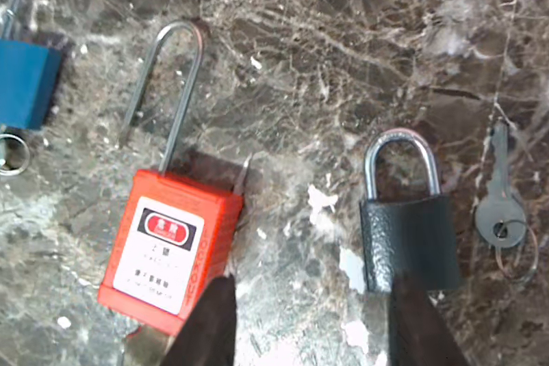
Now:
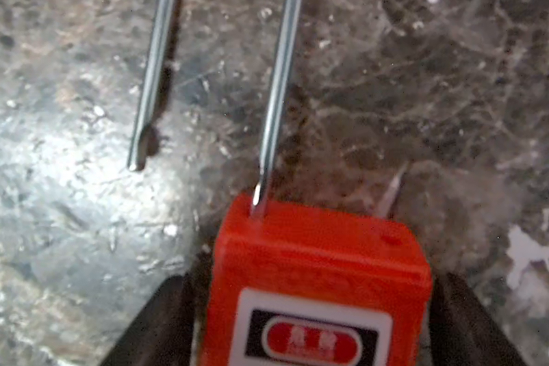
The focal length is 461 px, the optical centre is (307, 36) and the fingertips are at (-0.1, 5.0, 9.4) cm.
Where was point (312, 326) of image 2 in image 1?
[168, 219]
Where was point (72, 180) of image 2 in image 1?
[92, 177]
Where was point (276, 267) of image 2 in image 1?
[158, 185]
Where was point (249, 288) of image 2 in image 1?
[143, 196]
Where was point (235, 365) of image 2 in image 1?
[131, 235]
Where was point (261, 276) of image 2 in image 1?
[149, 191]
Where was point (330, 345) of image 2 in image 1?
[174, 230]
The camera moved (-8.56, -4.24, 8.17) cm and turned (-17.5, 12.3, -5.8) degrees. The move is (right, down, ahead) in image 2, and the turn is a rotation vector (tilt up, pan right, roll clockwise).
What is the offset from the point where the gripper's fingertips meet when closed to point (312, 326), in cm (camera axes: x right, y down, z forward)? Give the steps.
Match in image 1: (168, 219)
Lens distortion: small
Without the rotation = (168, 219) rotated by (17.5, -12.3, 5.8) degrees = (53, 59)
Parallax in y = 59 − 326 = -267 px
Pixels from centre = 59 − 36 = 23 px
Depth = (focal length × move down − pixels from centre × move ahead) / parallax = (461 × (-4.24) − 23 × 8.17) / (-267) = (-1954.64 − 187.91) / (-267) = -2142.55 / (-267) = 8.0 cm
Right of the camera ≈ 0.1 cm
Down from the camera ≈ 4.7 cm
Offset = (right, down, depth) − fingertips = (0.1, 4.7, 8.0) − (-0.1, 5.0, 9.4) = (0.2, -0.3, -1.4) cm
Between the fingers? yes
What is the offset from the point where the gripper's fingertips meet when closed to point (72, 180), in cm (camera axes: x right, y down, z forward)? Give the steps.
Match in image 1: (92, 177)
Lens distortion: small
Without the rotation = (92, 177) rotated by (17.5, -12.3, 5.8) degrees = (-40, 11)
Parallax in y = 11 − 180 = -169 px
Pixels from centre = 11 − 36 = -25 px
Depth = (focal length × move down − pixels from centre × move ahead) / parallax = (461 × (-4.24) − (-25) × 8.17) / (-169) = (-1954.64 − (-204.25)) / (-169) = -1750.39 / (-169) = 10.4 cm
Right of the camera ≈ -5.3 cm
Down from the camera ≈ 3.0 cm
Offset = (right, down, depth) − fingertips = (-5.3, 3.0, 10.4) − (-0.1, 5.0, 9.4) = (-5.2, -2.0, 1.0) cm
Between the fingers? no
